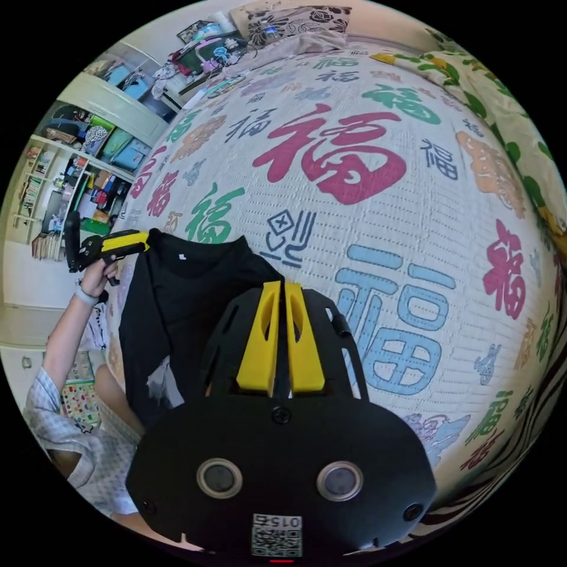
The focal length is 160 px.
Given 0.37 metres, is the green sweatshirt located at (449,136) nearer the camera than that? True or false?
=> no green sweatshirt in this image
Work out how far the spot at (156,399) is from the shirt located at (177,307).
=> 0.264 metres
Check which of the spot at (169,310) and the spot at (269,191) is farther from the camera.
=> the spot at (169,310)
